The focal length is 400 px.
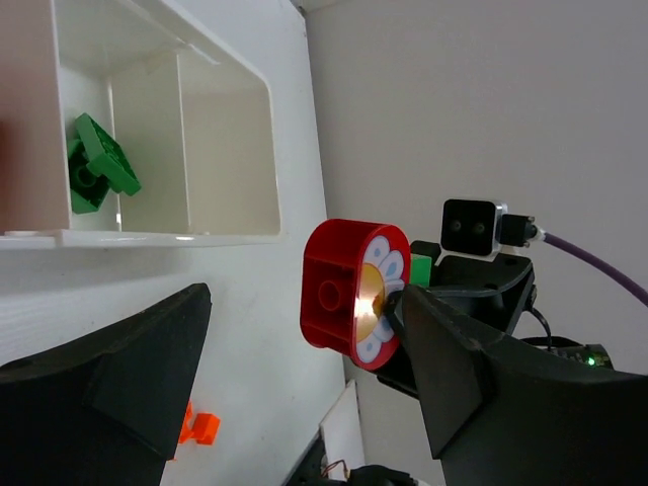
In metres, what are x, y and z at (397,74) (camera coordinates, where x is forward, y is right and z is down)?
(0.710, 0.128, -0.314)

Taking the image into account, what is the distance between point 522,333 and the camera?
0.643 m

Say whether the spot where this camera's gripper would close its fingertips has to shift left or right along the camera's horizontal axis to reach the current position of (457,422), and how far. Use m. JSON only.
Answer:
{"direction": "right", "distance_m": 0.036}

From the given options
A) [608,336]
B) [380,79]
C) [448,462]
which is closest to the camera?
[448,462]

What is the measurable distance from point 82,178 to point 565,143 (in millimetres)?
675

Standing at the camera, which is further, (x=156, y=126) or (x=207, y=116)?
(x=207, y=116)

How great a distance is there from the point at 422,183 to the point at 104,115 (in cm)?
54.2

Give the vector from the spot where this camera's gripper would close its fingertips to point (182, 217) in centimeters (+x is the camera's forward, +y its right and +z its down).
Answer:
(11.4, -9.0, -3.7)

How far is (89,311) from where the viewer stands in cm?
26.3

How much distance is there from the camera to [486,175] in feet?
2.212

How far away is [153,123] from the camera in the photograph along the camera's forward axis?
0.271m

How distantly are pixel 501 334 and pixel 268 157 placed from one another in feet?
0.902

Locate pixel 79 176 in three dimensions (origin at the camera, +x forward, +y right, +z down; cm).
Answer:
(23.5, -14.8, -4.3)

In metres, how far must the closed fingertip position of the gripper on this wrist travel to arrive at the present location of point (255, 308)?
0.328

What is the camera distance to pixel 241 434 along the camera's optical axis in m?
0.413

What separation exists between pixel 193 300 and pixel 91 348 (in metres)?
0.047

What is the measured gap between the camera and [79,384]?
0.228ft

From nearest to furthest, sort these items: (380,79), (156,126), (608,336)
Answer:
(156,126) → (608,336) → (380,79)

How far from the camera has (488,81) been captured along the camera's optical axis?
662 millimetres

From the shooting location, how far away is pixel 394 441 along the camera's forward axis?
0.769m

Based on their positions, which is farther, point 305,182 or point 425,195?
point 425,195

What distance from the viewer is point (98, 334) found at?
0.094 m

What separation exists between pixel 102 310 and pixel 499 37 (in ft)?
2.308

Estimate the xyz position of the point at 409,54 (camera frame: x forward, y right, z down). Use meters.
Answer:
(0.700, 0.148, -0.346)

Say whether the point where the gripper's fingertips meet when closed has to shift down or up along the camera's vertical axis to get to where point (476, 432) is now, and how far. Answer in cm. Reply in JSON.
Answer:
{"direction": "down", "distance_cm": 2.2}

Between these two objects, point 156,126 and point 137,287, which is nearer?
point 156,126

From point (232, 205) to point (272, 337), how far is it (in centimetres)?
21.3
